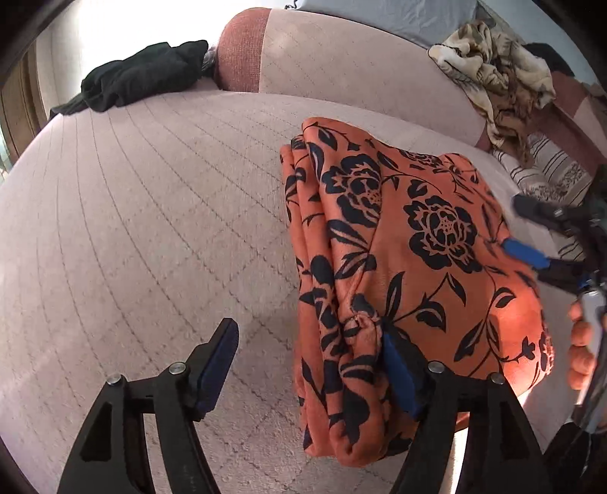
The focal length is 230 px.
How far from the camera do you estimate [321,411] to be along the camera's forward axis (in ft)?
0.293

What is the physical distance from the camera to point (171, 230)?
164mm

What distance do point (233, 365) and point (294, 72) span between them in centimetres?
56.8

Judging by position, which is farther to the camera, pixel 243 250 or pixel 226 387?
pixel 243 250

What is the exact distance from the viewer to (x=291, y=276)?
162 millimetres

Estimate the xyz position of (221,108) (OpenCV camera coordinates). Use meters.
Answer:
(-0.128, -0.238, 0.291)

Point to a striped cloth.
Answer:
(546, 171)

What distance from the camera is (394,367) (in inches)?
3.18

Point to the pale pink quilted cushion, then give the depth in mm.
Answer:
(152, 228), 161 mm

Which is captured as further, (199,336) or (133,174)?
(133,174)

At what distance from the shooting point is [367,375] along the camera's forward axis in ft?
0.278

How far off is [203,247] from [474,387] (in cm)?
17.9

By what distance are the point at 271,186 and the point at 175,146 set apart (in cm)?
14.0

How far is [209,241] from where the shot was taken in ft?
0.545

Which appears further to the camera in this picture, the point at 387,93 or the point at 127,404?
the point at 387,93

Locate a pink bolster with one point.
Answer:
[243,49]

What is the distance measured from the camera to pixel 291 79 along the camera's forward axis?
1.374 feet

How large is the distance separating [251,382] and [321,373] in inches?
1.89

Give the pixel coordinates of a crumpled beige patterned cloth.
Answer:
(500,72)

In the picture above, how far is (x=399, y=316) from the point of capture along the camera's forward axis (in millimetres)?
108

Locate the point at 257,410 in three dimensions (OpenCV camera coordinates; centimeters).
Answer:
(-2.6, 8.4, 11.1)

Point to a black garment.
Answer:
[140,78]
